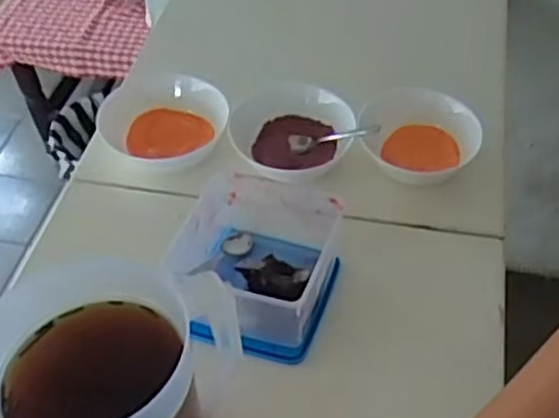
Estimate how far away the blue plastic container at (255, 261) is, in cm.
71.3
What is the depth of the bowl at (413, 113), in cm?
86.9
